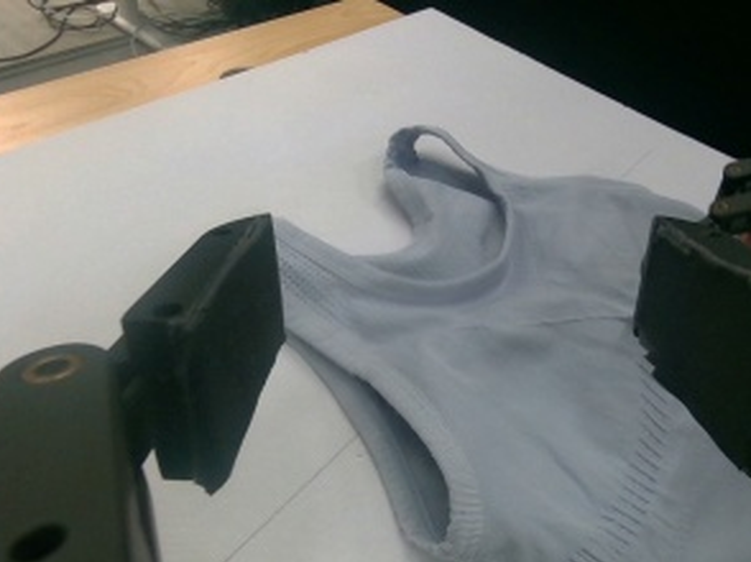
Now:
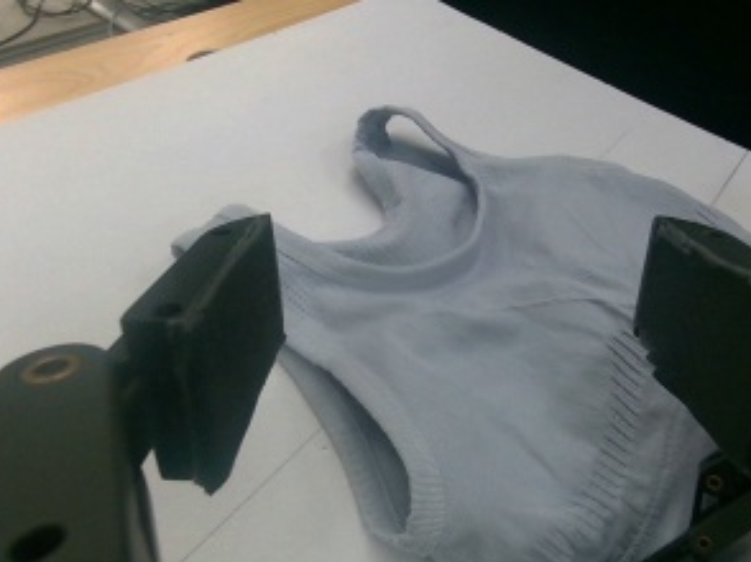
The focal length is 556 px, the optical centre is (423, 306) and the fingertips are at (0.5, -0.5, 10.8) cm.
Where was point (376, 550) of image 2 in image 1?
[413, 556]
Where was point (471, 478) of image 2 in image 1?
[506, 488]
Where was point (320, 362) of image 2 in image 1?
[357, 372]
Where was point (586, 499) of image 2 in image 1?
[617, 514]
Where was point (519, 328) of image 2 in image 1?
[551, 343]
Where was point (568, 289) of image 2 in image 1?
[597, 307]
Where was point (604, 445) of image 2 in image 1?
[634, 460]
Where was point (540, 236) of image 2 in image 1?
[567, 254]
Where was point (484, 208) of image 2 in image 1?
[512, 225]
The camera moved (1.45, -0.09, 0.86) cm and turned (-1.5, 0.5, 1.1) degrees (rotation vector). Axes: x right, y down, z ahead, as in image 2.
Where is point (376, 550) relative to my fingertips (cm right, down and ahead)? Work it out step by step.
Match in image 1: (413, 556)
Lens distortion: small
With the camera's turn undone = (413, 556) rotated by (1.5, -0.5, -1.1) degrees = (413, 539)
Parallax in x = 413 - 376 = 37 px
Pixels from centre = 413 - 423 = -10 px
Depth = (focal length × move right - pixels from centre × move ahead) / parallax = (556 × 1.45 - (-10) × 0.86) / 37 = (806.2 - (-8.6)) / 37 = 814.8 / 37 = 22.0 cm
Right of the camera = (x - centre x) × depth / focal length = (376 - 423) × 22.0 / 556 = -1.9 cm
Down from the camera = (y - centre y) × depth / focal length = (550 - 306) × 22.0 / 556 = 9.7 cm
From the fingertips = (right, down, depth) - fingertips = (-1.9, 9.7, 22.0) - (0.5, -0.5, 10.8) = (-2.4, 10.2, 11.2) cm
If I closed now, would that point be between the fingertips? no
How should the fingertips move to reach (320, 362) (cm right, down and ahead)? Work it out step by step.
Match in image 1: (357, 372)
Lens distortion: small
With the camera's turn undone = (357, 372) rotated by (1.5, -0.5, -1.1) degrees = (353, 359)
Parallax in x = 353 - 320 = 33 px
Pixels from centre = 353 - 423 = -70 px
Depth = (focal length × move right - pixels from centre × move ahead) / parallax = (556 × 1.45 - (-70) × 0.86) / 33 = (806.2 - (-60.2)) / 33 = 866.4 / 33 = 26.3 cm
Right of the camera = (x - centre x) × depth / focal length = (320 - 423) × 26.3 / 556 = -4.9 cm
Down from the camera = (y - centre y) × depth / focal length = (362 - 306) × 26.3 / 556 = 2.6 cm
From the fingertips = (right, down, depth) - fingertips = (-4.9, 2.6, 26.3) - (0.5, -0.5, 10.8) = (-5.4, 3.1, 15.5) cm
If I closed now, would that point be between the fingertips? no
